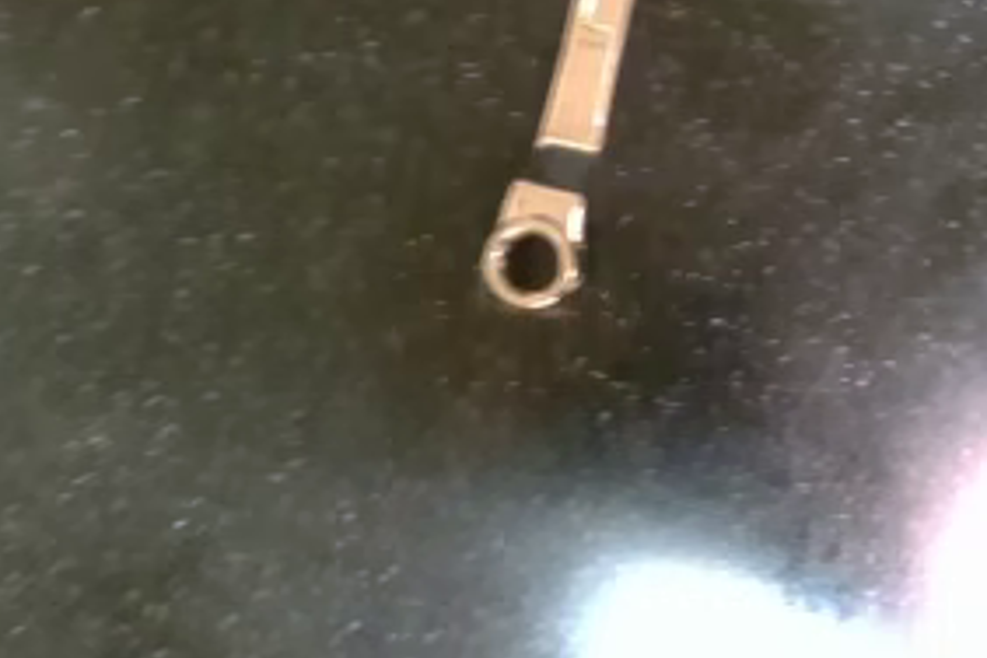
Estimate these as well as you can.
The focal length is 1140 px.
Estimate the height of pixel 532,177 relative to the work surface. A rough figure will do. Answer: It's 0 centimetres up.
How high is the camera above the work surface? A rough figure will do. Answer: The camera is at 24 centimetres.
